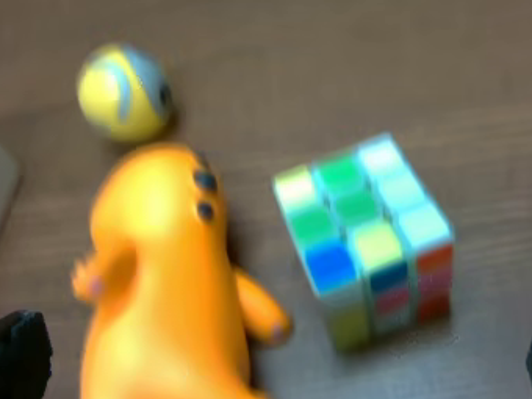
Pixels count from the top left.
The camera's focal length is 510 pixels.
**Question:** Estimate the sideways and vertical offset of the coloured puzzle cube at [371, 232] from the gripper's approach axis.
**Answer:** right 33 millimetres / down 36 millimetres

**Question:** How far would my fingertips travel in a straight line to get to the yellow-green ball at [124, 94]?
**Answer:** 238 millimetres

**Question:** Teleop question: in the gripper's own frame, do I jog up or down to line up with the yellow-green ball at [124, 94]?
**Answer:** down

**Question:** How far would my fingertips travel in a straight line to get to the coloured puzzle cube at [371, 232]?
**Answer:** 104 millimetres

